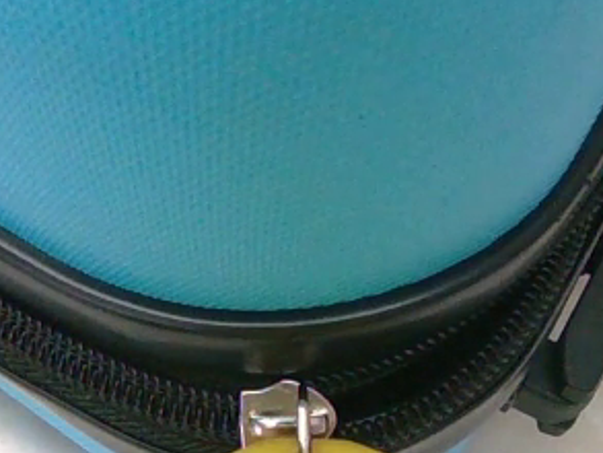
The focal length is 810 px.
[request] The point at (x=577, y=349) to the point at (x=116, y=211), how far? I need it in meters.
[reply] 0.084 meters or so.
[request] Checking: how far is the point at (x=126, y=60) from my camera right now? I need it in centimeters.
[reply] Its depth is about 7.7 centimeters.
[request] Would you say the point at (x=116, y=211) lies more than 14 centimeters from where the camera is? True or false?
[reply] false
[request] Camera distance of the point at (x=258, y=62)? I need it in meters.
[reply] It's about 0.074 meters away.
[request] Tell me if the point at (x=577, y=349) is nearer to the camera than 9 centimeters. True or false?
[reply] false
